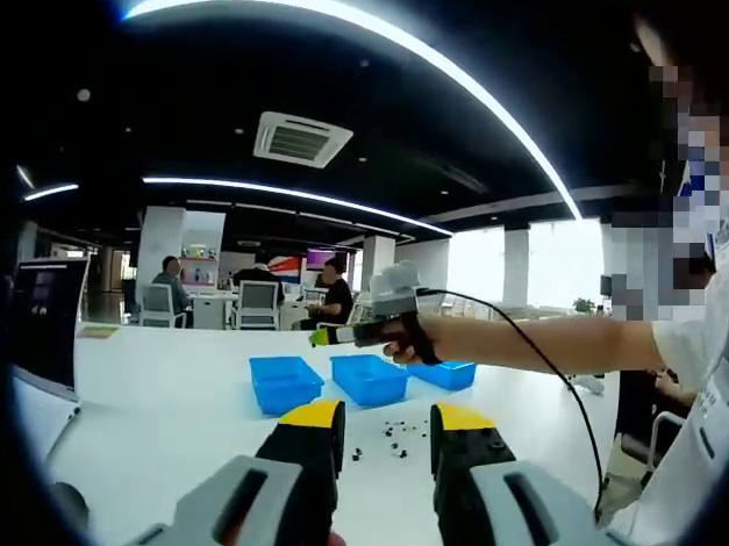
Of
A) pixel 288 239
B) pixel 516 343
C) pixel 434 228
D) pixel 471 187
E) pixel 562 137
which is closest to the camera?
pixel 516 343

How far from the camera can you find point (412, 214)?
15.624ft

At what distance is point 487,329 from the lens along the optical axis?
11.50 inches

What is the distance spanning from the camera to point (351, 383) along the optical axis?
441mm

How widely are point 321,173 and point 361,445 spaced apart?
3.45m

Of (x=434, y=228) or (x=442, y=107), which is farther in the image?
(x=434, y=228)

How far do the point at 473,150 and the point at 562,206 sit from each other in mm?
2013

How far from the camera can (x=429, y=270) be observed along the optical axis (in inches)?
193.85

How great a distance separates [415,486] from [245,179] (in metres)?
3.94

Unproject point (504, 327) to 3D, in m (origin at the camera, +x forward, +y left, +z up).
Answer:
(0.283, -0.184, -0.070)

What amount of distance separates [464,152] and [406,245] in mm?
3053

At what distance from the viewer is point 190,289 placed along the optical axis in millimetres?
3030

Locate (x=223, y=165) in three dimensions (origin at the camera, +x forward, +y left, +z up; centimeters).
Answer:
(273.7, 193.6, 149.4)

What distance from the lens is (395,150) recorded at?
2.64 m

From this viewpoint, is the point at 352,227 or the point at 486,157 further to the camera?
the point at 352,227

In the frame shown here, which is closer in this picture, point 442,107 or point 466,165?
point 442,107

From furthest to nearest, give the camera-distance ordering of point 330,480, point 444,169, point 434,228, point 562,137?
point 434,228
point 444,169
point 562,137
point 330,480

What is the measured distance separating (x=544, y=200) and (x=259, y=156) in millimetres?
4026

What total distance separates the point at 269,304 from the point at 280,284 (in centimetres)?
27.2

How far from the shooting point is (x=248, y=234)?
16.222 ft

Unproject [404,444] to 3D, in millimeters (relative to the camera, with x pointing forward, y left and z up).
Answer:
(284, -53, -242)

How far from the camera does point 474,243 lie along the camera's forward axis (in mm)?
4472

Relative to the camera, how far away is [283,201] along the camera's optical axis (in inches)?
170.67
